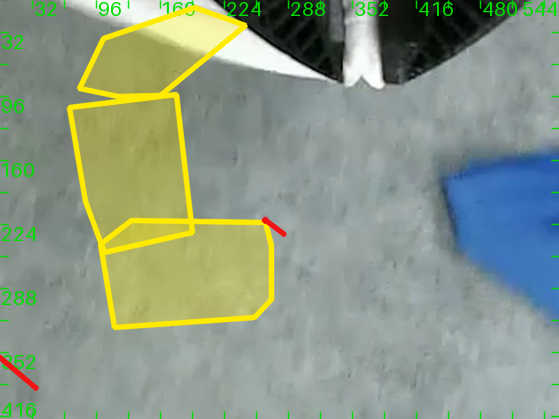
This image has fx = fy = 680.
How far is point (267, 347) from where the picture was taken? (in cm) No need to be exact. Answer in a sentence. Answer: Point (267, 347) appears at a camera distance of 25 cm.
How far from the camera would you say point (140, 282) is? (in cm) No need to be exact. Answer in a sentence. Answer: The z-distance from the camera to point (140, 282) is 25 cm.
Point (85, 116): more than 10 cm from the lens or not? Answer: yes
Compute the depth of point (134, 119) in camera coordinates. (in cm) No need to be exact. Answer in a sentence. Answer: In camera coordinates, point (134, 119) has a depth of 25 cm.
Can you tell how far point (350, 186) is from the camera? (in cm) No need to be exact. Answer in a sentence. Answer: The distance from the camera to point (350, 186) is 24 cm.
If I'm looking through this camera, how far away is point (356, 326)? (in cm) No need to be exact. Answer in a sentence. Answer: The distance between the lens and point (356, 326) is 25 cm.
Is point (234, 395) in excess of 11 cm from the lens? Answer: yes
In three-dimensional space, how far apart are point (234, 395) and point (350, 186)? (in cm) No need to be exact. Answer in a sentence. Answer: Taking depth into account, point (234, 395) and point (350, 186) are 9 cm apart.
